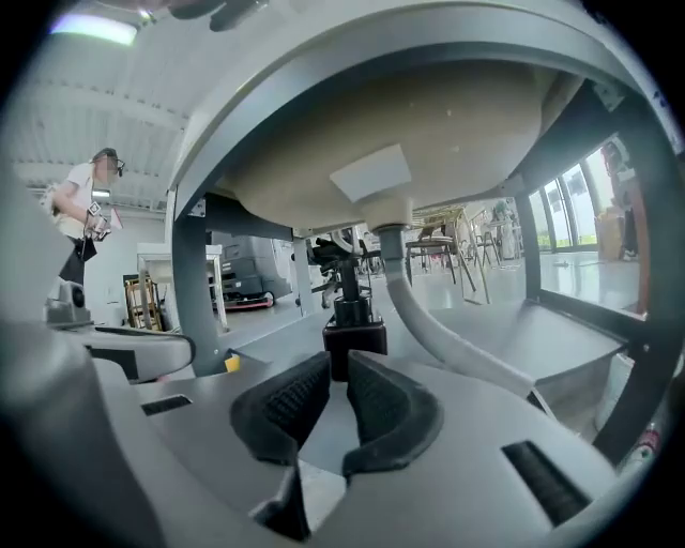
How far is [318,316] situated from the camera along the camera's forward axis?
0.486 meters

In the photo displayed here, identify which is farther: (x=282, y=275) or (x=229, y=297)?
(x=282, y=275)

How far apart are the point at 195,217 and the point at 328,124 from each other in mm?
290

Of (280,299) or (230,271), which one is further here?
(280,299)

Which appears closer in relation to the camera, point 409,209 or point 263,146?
point 263,146

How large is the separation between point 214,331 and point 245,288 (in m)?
1.200

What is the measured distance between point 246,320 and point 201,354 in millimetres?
891

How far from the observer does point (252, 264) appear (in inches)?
51.78

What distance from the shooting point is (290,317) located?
0.454 meters

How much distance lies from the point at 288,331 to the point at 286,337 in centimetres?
4.1

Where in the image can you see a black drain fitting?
[353, 326]

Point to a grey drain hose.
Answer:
(439, 326)

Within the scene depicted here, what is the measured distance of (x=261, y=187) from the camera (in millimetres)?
192

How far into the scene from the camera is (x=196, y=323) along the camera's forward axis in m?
0.224

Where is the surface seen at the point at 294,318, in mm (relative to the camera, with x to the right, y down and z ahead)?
(-136, 140, 463)

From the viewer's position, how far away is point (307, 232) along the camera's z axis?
0.517 m

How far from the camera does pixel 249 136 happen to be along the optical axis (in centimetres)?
11.0

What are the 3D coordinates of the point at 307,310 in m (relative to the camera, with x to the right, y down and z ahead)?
(-0.106, 0.127, 0.510)

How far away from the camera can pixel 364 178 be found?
178mm
